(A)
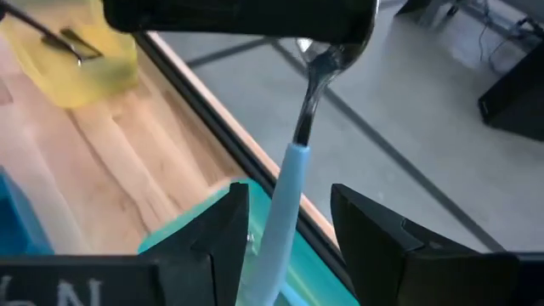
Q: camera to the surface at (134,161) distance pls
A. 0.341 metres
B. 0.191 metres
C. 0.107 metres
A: A
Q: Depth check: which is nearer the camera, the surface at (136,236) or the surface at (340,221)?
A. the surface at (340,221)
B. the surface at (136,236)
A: A
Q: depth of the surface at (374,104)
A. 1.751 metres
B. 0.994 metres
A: A
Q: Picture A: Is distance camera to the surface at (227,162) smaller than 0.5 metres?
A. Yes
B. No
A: A
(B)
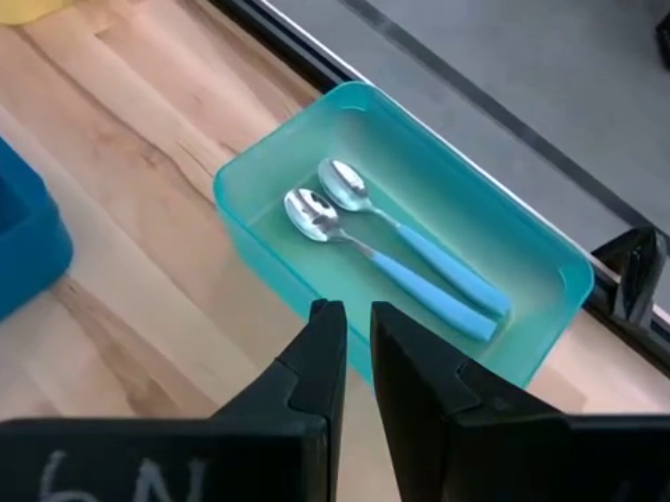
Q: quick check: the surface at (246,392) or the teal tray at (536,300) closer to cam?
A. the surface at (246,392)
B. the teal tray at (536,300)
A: A
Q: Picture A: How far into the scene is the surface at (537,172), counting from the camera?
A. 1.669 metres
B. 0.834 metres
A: A
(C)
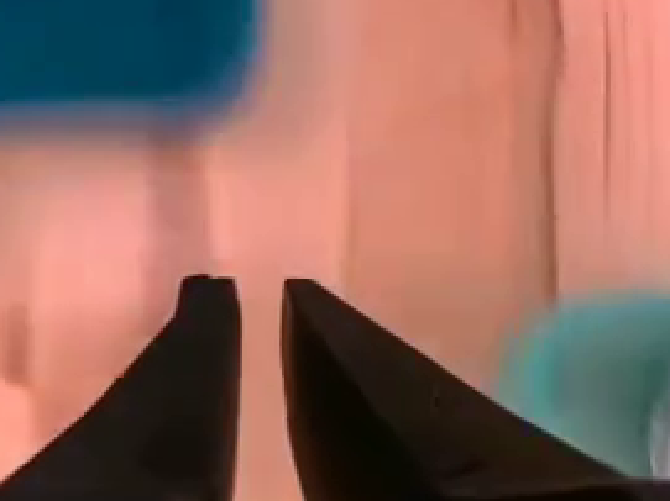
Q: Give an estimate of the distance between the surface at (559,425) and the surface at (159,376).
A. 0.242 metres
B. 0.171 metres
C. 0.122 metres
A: B
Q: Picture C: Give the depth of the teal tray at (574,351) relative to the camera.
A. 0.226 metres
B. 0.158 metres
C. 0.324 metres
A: A
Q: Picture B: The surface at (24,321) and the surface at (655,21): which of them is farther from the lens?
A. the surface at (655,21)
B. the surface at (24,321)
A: A
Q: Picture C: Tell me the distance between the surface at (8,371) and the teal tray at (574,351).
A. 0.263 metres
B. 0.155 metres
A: B
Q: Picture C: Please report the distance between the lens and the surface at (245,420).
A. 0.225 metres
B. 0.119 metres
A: A
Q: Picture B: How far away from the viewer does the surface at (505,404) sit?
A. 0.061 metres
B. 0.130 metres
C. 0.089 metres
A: A
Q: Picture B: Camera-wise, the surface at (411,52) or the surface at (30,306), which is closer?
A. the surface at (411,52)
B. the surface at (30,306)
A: B
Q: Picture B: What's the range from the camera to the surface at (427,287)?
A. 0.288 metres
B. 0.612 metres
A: A
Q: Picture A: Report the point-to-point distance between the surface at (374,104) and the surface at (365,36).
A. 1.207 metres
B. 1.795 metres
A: B
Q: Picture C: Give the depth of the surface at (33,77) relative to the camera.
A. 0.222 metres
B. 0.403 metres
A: A
